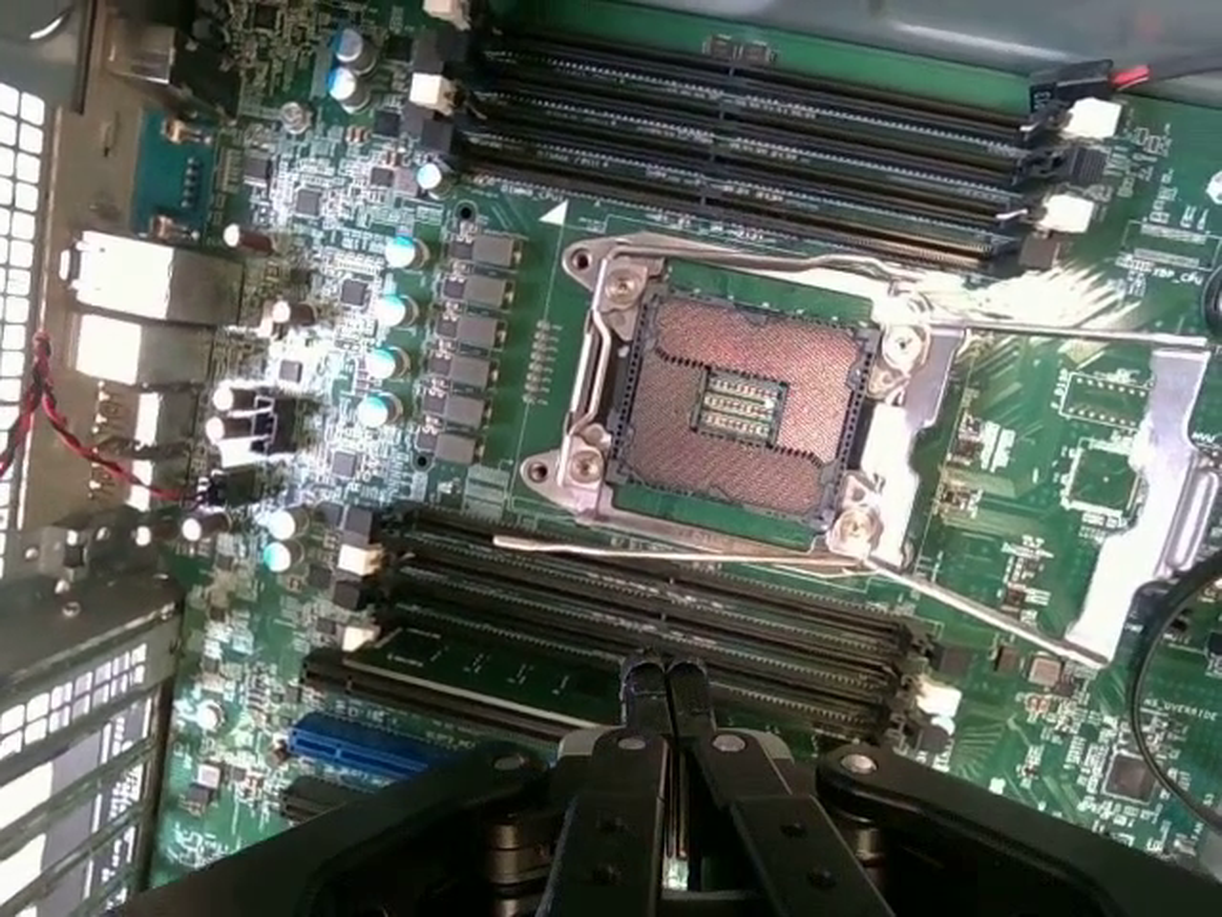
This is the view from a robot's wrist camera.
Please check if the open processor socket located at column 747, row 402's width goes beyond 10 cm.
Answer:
No.
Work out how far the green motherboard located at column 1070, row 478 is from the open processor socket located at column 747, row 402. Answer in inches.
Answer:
It's about 3.2 in.
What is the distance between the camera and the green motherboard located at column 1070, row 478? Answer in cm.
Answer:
That's 18.5 cm.
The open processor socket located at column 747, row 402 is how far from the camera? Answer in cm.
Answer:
About 19.0 cm from the camera.
